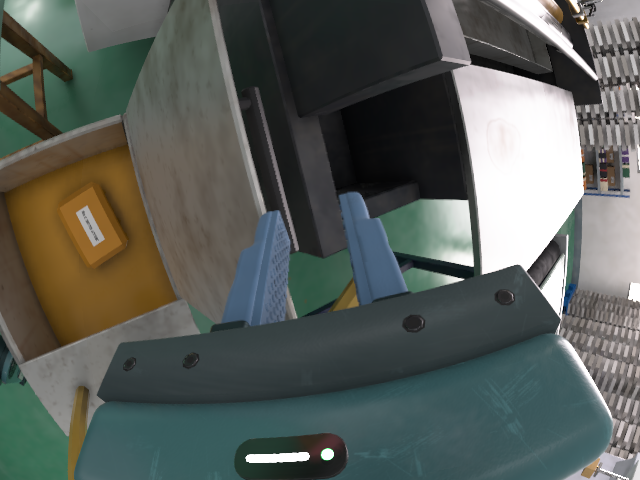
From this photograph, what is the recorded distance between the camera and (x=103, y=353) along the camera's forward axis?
1.337 ft

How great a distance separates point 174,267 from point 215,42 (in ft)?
1.161

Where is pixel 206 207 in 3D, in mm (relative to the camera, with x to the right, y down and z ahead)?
(-94, -27, 241)

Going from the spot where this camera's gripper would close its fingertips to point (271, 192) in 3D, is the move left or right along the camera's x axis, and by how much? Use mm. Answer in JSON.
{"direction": "left", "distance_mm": 33}

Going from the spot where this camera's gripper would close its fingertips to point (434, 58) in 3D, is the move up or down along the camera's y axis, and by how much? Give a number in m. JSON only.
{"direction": "up", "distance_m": 0.097}

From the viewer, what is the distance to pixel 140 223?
604 millimetres

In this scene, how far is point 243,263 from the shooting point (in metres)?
0.115

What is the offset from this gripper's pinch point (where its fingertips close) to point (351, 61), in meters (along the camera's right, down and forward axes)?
(0.027, -0.126, 0.054)

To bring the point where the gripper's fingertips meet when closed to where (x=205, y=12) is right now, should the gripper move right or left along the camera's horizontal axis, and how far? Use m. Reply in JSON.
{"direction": "left", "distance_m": 0.070}

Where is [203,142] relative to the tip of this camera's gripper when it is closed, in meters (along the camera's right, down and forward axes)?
(-0.082, -0.061, 0.054)

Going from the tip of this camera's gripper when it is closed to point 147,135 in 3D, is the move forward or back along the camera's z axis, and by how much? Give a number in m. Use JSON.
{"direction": "forward", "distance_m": 0.170}

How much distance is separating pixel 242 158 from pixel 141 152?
296mm

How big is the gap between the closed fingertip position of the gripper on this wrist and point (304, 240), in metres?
0.198

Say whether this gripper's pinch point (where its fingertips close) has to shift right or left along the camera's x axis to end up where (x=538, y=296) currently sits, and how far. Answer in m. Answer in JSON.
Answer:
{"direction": "right", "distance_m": 0.049}

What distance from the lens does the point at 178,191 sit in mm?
287

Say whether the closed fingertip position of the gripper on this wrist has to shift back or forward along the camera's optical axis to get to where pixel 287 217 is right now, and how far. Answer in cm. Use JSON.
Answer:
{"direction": "forward", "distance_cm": 8.2}

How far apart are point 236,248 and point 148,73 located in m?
0.225

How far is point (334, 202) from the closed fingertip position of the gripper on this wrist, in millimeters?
179

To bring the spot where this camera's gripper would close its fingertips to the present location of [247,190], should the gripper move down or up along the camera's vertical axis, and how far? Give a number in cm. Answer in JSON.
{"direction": "up", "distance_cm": 2.0}

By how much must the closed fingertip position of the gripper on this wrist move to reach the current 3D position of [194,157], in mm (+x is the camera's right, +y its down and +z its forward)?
(-98, -56, 75)
